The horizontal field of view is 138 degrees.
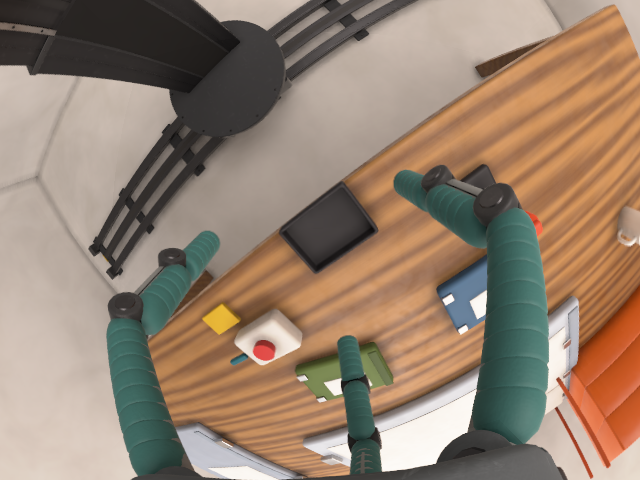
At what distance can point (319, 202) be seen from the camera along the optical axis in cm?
36.6

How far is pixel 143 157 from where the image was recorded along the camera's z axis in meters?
1.09

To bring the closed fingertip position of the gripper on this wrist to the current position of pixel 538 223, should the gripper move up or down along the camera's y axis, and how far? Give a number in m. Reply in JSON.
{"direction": "up", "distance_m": 0.033}

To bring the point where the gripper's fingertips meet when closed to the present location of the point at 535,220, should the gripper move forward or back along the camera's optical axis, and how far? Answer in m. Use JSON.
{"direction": "forward", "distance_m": 0.058}

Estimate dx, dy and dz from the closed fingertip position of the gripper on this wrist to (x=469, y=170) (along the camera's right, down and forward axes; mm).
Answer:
(231, -122, 189)

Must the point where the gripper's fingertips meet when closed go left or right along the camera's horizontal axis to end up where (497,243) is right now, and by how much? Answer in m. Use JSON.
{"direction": "right", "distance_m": 0.046}

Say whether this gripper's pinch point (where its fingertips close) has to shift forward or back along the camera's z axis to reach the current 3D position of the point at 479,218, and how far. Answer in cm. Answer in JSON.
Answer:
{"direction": "back", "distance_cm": 9.7}

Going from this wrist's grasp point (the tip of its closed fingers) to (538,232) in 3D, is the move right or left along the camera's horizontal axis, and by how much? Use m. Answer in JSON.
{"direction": "right", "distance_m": 0.240}

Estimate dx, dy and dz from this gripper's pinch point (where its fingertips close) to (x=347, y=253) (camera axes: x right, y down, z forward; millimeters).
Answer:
(41, 5, 228)

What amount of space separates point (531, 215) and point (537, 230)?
0.062 ft

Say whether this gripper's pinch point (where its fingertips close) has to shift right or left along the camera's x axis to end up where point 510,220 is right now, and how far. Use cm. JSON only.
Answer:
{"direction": "right", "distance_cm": 5.1}

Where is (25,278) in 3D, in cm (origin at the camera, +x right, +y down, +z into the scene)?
(-170.9, 22.3, 83.7)

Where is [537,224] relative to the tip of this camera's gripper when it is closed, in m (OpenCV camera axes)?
(0.236, -0.032, 0.054)

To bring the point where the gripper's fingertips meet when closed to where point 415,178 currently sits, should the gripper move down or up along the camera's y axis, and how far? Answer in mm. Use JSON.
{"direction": "up", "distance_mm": 45}

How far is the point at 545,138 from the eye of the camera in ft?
1.05

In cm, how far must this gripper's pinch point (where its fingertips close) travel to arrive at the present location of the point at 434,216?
8.5

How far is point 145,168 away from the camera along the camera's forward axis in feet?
3.52

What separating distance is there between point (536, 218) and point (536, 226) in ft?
0.04

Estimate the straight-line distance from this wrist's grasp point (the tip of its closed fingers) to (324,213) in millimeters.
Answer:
230
